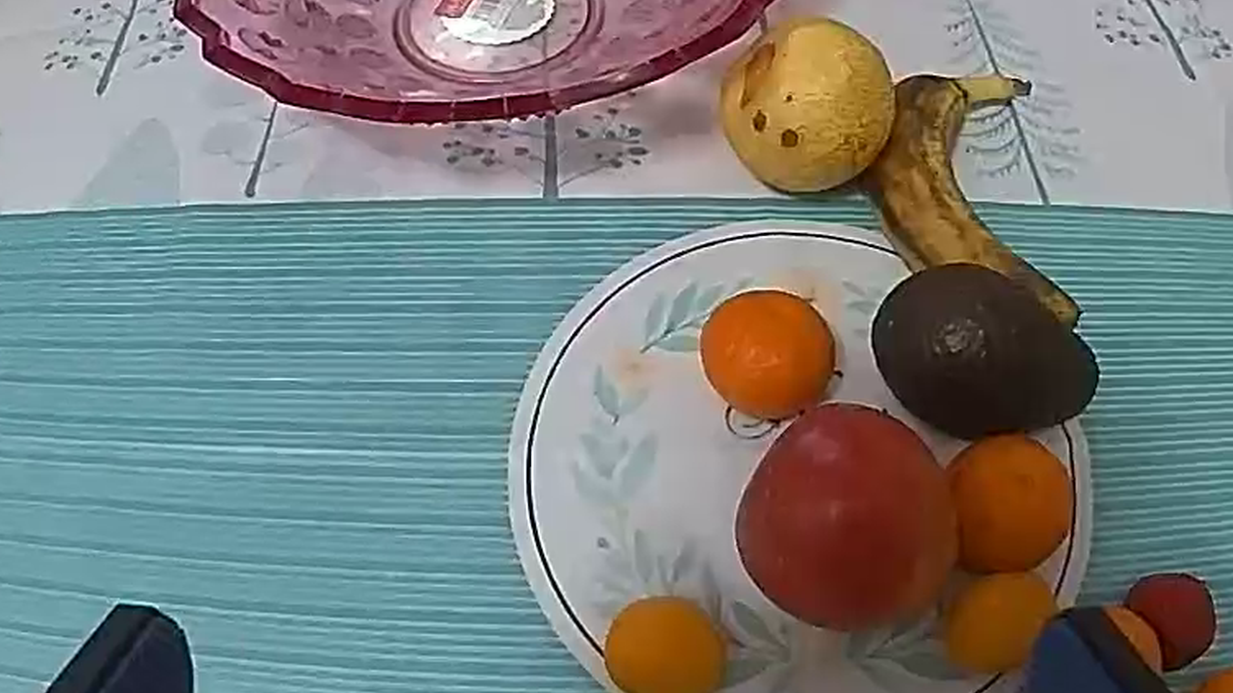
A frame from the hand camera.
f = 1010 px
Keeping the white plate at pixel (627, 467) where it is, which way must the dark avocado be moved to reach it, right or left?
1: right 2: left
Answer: 2
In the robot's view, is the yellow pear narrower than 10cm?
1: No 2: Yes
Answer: 2
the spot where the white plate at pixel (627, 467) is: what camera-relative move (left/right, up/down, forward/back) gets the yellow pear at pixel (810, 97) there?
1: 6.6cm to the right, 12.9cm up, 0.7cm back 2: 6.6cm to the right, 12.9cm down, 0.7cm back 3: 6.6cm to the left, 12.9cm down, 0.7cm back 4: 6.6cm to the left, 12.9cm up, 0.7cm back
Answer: 3
